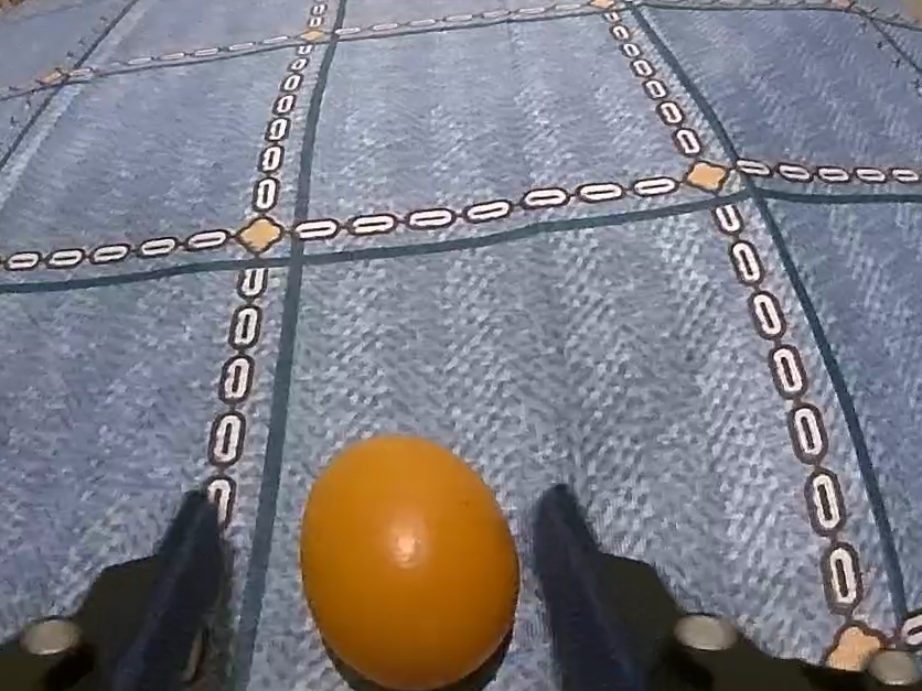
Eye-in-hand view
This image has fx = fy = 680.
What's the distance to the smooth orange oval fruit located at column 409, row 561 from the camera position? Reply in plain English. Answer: The smooth orange oval fruit located at column 409, row 561 has a depth from the camera of 9.6 cm.
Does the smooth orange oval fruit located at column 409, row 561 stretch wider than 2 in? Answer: no
